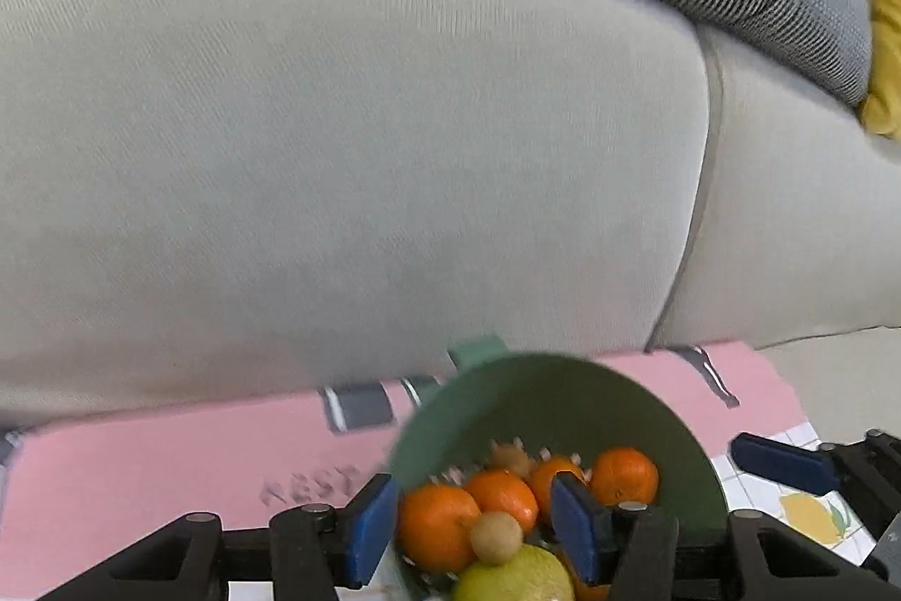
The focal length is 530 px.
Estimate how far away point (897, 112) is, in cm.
41.7
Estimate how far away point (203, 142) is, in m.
0.231
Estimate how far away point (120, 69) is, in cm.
19.3
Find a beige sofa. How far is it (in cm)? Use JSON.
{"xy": [301, 169], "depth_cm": 26.1}
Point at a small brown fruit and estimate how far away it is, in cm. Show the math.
Pixel: (497, 536)
Endpoints: (473, 549), (519, 525)
Size in the image = √((519 - 473)² + (549 - 525)²) = 52 px
Actual size ≈ 2.4 cm
Depth = focal length · actual size / size in the image = 530 · 2.4 / 52 = 24.5 cm
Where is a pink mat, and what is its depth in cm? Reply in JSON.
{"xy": [137, 453], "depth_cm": 26.5}
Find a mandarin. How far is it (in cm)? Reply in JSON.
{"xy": [437, 526], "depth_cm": 24.9}
